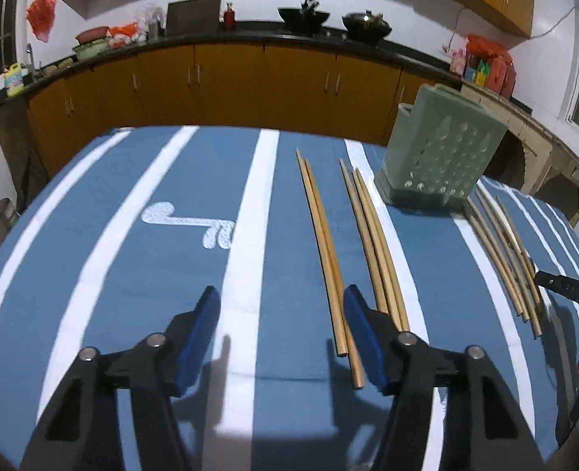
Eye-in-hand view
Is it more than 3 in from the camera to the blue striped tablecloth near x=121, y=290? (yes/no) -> Yes.
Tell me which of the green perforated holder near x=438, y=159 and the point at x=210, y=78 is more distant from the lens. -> The more distant is the point at x=210, y=78.
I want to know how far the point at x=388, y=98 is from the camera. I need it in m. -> I'd estimate 1.194 m.
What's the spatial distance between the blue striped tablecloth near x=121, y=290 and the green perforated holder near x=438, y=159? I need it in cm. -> Around 32.6 cm.
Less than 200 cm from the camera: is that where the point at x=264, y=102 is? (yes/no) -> Yes.
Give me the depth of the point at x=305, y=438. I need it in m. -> The depth is 0.112 m.
